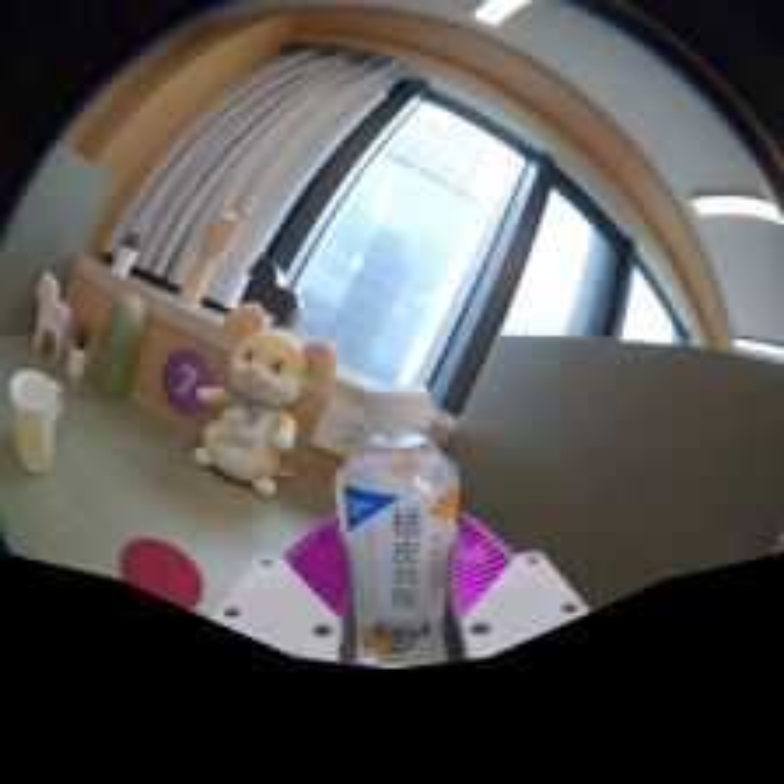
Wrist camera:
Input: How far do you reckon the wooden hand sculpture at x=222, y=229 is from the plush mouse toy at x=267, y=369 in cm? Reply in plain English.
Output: The direct distance between the wooden hand sculpture at x=222, y=229 and the plush mouse toy at x=267, y=369 works out to 38.3 centimetres.
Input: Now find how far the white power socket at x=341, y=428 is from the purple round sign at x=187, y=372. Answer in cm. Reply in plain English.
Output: The distance from the purple round sign at x=187, y=372 to the white power socket at x=341, y=428 is 30.5 centimetres.
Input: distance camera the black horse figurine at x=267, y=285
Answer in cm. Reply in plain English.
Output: The distance from the camera to the black horse figurine at x=267, y=285 is 53.5 centimetres.
